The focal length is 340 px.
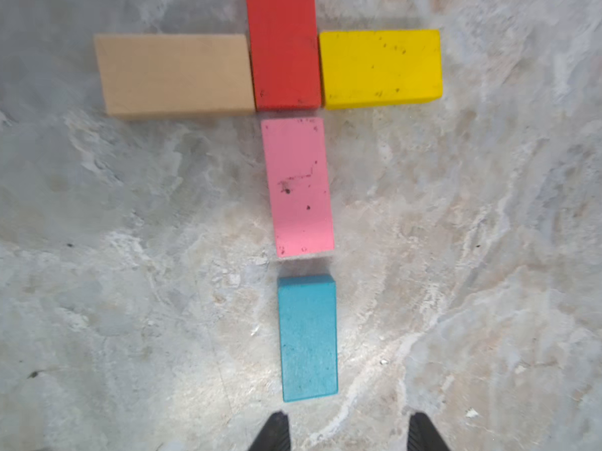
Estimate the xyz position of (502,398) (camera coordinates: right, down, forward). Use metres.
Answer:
(0.136, 0.110, 0.207)

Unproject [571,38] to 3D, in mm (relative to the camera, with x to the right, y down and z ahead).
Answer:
(161, -105, 181)

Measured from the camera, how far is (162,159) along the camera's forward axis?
17.0cm

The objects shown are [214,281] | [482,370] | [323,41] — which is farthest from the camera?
[482,370]

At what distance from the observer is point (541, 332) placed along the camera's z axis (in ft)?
0.669

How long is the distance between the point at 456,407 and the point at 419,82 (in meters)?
0.187

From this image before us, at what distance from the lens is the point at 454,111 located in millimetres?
180

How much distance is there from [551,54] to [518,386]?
0.199m

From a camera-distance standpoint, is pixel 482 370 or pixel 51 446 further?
pixel 482 370

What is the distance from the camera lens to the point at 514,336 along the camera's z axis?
20.2cm

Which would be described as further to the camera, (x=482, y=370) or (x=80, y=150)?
(x=482, y=370)

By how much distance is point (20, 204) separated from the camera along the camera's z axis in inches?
6.59

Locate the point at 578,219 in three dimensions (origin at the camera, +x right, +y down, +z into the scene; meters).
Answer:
(0.182, -0.004, 0.197)

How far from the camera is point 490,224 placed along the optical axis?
0.627ft

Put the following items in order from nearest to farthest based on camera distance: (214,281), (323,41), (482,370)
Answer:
(323,41)
(214,281)
(482,370)

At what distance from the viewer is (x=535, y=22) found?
0.584ft

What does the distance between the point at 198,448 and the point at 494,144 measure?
23.0 cm

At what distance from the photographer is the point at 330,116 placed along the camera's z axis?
17.5 centimetres

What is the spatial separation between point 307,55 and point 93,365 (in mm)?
172

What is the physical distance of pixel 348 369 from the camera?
194mm

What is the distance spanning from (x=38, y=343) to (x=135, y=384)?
0.046 meters

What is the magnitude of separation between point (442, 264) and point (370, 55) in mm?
115
